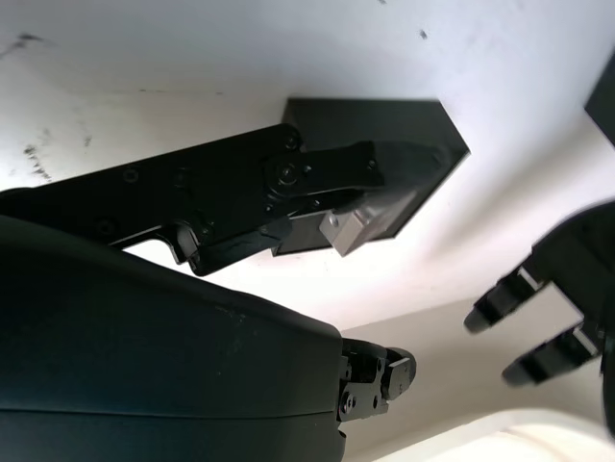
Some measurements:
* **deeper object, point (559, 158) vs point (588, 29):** point (559, 158)
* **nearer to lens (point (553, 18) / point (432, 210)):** point (553, 18)
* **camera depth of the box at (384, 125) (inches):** 7.0
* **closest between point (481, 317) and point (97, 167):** point (97, 167)
